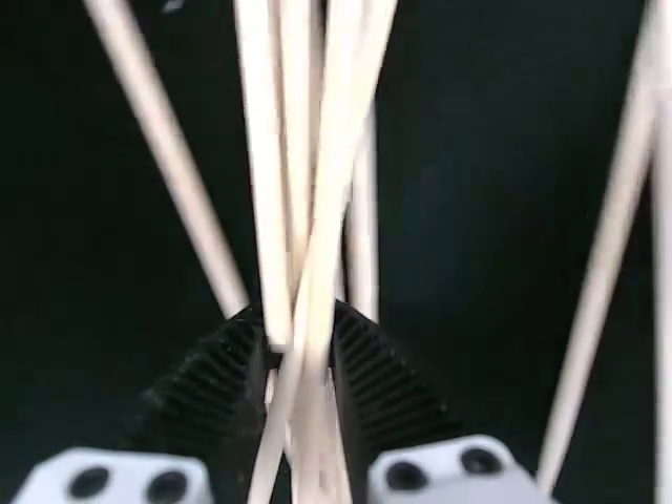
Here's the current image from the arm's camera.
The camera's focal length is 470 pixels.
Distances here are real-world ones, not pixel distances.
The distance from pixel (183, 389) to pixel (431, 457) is 5.0 centimetres.
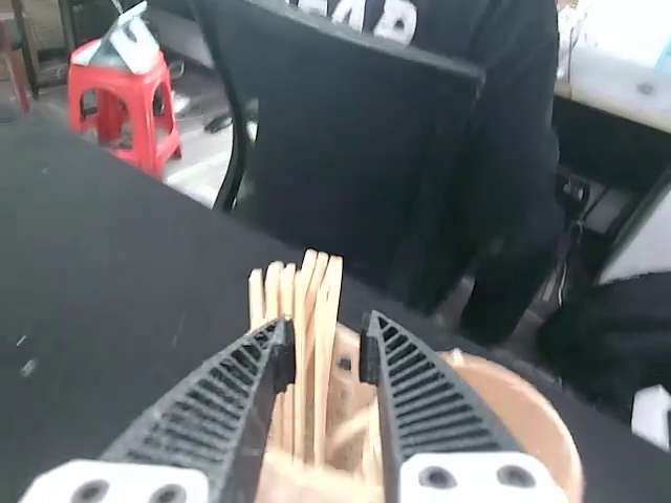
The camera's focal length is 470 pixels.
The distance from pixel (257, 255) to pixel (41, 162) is 27.8 centimetres.
